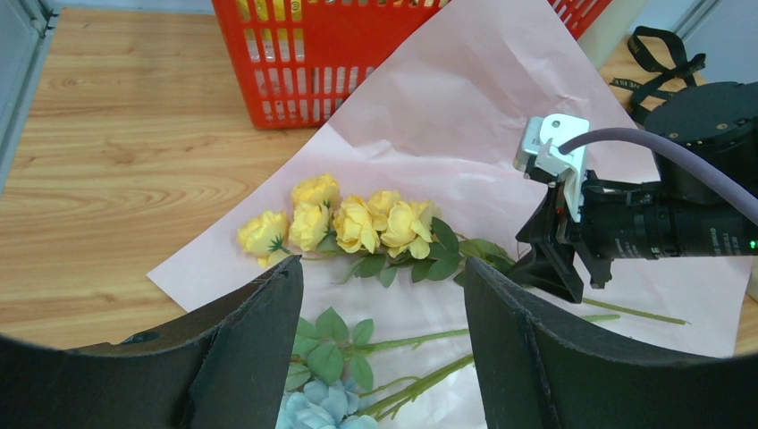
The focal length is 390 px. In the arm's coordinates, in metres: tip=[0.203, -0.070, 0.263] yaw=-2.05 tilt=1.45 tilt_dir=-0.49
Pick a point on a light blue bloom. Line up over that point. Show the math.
Light blue bloom: at (314, 408)
Going straight down, the gripper lands at: (343, 369)
Offset right in the image ≈ -0.021 m
Offset up in the image ≈ -0.033 m
Image right, in the arm's axes = (cos(yaw), sin(yaw)) = (cos(-2.05), sin(-2.05)) = (-0.461, -0.887)
Image up, in the arm's axes = (-sin(yaw), cos(yaw)) = (0.887, -0.461)
Move = offset right * image right + offset up * image up = -0.021 * (-0.461, -0.887) + (-0.033) * (0.887, -0.461) = (-0.020, 0.034) m
New position = tip + move = (0.203, -0.070) + (-0.020, 0.034) = (0.183, -0.036) m
Distance to move = sqrt((-0.020)^2 + 0.034^2) = 0.039 m
Lined up already (within 0.02 m)? 0.039 >= 0.02, so no
